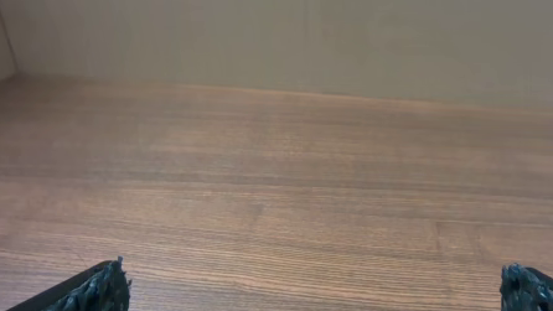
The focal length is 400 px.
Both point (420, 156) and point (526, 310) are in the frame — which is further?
point (420, 156)

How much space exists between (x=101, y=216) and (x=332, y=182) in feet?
0.737

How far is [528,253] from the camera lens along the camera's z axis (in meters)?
0.328

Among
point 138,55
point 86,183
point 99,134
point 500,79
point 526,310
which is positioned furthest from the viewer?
point 138,55

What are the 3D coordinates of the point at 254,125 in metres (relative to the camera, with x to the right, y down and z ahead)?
(-0.027, -0.039, 0.537)

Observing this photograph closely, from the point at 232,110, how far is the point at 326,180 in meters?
0.208

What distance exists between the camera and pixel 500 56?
21.48 inches

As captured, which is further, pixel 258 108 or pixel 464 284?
pixel 258 108

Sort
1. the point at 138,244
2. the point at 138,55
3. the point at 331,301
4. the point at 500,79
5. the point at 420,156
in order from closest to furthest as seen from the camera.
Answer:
1. the point at 331,301
2. the point at 138,244
3. the point at 420,156
4. the point at 500,79
5. the point at 138,55

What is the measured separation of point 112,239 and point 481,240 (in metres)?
0.324

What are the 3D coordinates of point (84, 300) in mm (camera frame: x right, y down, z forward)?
(-37, 28, 84)

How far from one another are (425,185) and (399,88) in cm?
23.0

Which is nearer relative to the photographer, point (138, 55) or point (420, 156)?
point (420, 156)

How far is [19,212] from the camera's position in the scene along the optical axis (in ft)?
1.303

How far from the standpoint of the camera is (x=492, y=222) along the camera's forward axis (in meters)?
0.364

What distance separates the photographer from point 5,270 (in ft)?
1.106

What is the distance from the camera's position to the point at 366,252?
33.8cm

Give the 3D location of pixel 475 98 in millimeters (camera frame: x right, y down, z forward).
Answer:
(306, -88, 585)

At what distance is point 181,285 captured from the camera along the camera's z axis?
0.318 meters

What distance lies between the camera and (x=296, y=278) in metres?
0.318

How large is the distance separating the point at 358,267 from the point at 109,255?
0.204 m

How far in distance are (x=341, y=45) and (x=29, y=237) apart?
43.9cm

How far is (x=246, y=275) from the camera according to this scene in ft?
1.061
